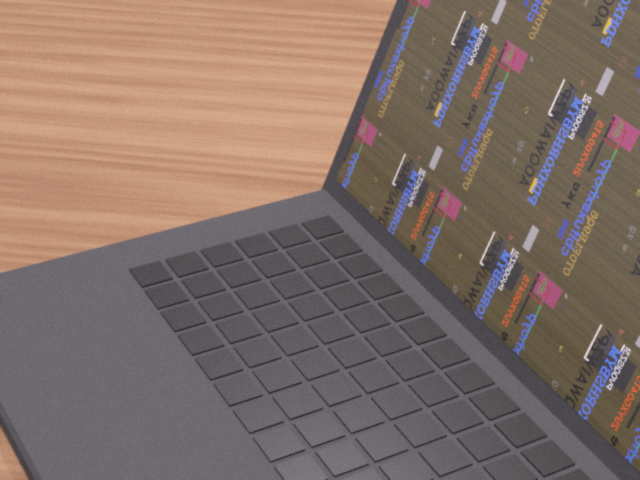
measured depth of the point at column 356, row 346 (cm) = 60.9
the point at column 188, row 187 rearward offset from the point at column 547, row 132 (cm) = 14.8
farther of the point at column 408, row 273 and the point at column 559, row 424 = point at column 408, row 273
measured depth of the point at column 319, row 360 (cm) = 60.0
camera-to-point at column 346, row 324 distance (cm) = 62.2
